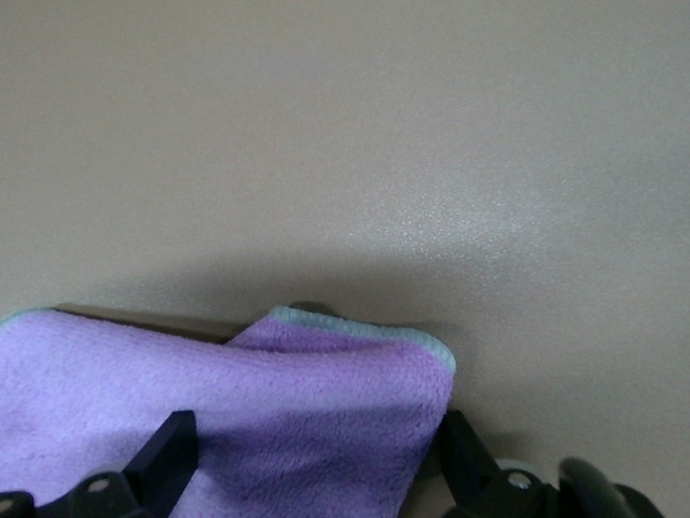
So how far away from us is the towel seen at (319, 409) in this picture? Measure in centimeters.
about 13.5 centimetres

In this camera frame, is the towel above or below where the gripper is pointing, i.e. should it move up or down?
up

